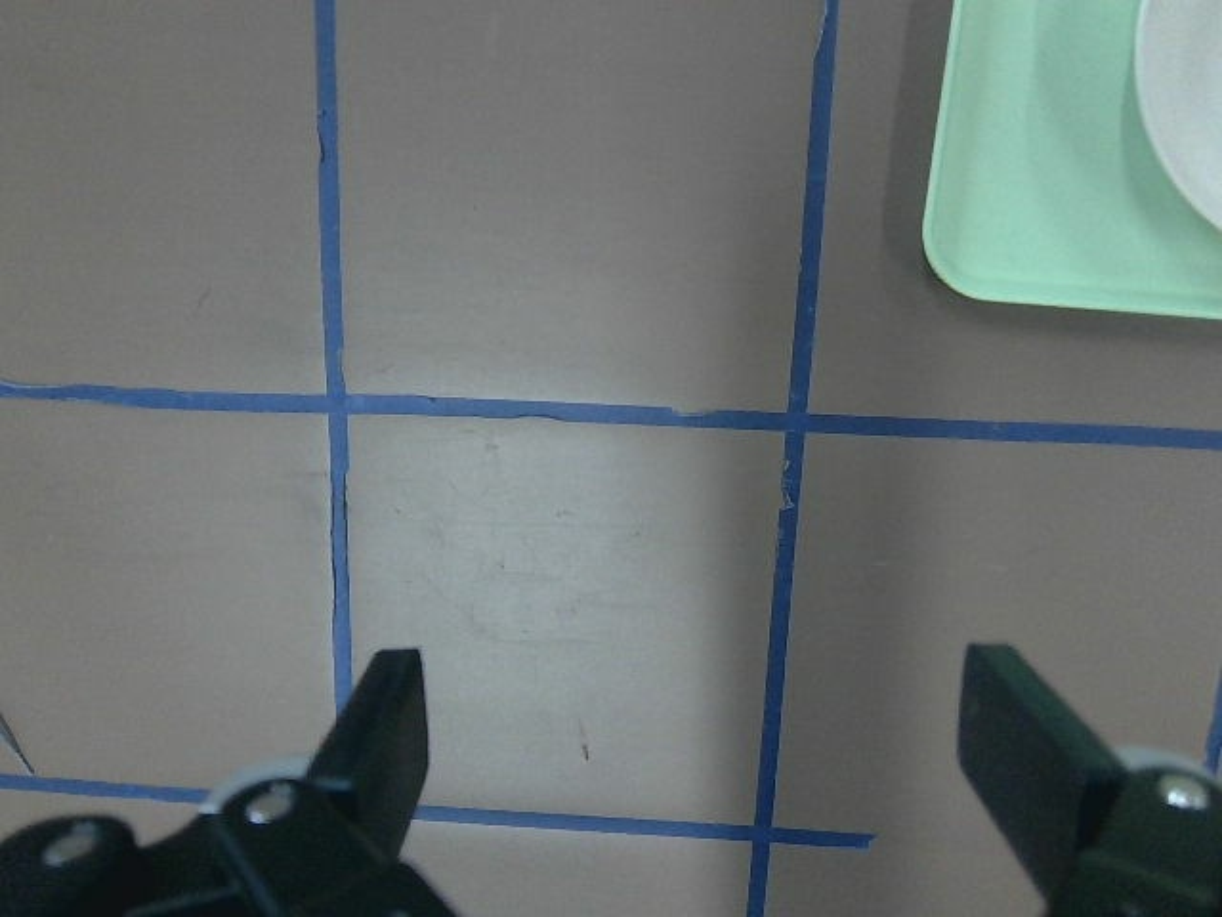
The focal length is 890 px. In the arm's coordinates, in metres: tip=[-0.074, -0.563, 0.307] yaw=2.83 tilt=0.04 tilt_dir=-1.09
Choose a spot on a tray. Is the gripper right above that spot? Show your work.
Tray: pixel (1054, 209)
Where the gripper would land: (681, 426)
Offset right in the image ≈ 0.182 m
Offset up in the image ≈ 0.105 m
Image right, in the arm's axes = (cos(yaw), sin(yaw)) = (cos(2.83), sin(2.83)) = (-0.952, 0.307)
Image up, in the arm's axes = (-sin(yaw), cos(yaw)) = (-0.307, -0.952)
Move = offset right · image right + offset up · image up = 0.182 · (-0.952, 0.307) + 0.105 · (-0.307, -0.952) = (-0.205, -0.044) m
Target = tip + move = (-0.074, -0.563) + (-0.205, -0.044) = (-0.279, -0.607) m
Distance to move = √((-0.205)² + (-0.044)²) = 0.210 m
Lined up (within 0.02 m)? 0.210 ≥ 0.02, so no
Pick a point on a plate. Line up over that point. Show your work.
Plate: pixel (1177, 48)
Where the gripper would land: (681, 426)
Offset right in the image ≈ 0.232 m
Offset up in the image ≈ 0.176 m
Image right, in the arm's axes = (cos(yaw), sin(yaw)) = (cos(2.83), sin(2.83)) = (-0.952, 0.307)
Image up, in the arm's axes = (-sin(yaw), cos(yaw)) = (-0.307, -0.952)
Move = offset right · image right + offset up · image up = 0.232 · (-0.952, 0.307) + 0.176 · (-0.307, -0.952) = (-0.275, -0.096) m
Target = tip + move = (-0.074, -0.563) + (-0.275, -0.096) = (-0.349, -0.659) m
Distance to move = √((-0.275)² + (-0.096)²) = 0.291 m
Lined up before moving (within 0.02 m)? 0.291 ≥ 0.02, so no
